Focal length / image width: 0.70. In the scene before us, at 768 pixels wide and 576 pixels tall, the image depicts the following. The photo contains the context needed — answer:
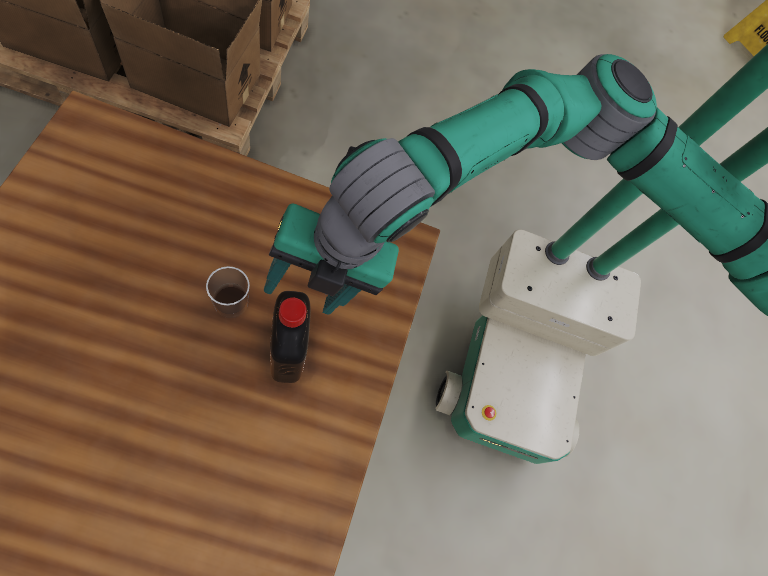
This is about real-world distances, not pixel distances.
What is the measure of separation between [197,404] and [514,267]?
1.051m

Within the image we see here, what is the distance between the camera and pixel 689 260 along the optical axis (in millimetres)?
2315

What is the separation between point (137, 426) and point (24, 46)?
5.484ft

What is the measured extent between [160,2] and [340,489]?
1821 mm

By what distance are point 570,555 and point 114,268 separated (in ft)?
5.345

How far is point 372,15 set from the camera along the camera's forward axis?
8.173 ft

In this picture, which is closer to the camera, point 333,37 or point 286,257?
point 286,257

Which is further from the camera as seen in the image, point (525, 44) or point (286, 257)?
point (525, 44)

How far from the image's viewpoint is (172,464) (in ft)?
2.863

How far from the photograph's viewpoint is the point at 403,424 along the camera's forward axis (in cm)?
182.1

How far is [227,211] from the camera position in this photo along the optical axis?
3.465ft

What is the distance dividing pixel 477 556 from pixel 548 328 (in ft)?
2.479

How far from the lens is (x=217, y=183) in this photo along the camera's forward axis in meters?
1.074

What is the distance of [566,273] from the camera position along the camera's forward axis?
167.0cm

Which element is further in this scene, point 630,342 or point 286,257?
point 630,342

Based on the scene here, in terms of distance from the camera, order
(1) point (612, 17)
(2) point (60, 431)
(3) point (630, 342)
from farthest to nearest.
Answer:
(1) point (612, 17), (3) point (630, 342), (2) point (60, 431)

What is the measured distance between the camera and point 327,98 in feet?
7.434

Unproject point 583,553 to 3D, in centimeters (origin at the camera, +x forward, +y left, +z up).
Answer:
(177.7, -65.6, -87.2)

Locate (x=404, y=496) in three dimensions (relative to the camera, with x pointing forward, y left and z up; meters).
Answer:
(1.736, -0.066, -0.669)

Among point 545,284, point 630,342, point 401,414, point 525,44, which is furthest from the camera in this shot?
point 525,44

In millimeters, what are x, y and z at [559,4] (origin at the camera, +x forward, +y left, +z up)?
(2770, -899, 1452)

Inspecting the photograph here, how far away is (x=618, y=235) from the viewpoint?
7.519 feet

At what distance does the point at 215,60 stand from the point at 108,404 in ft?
3.879
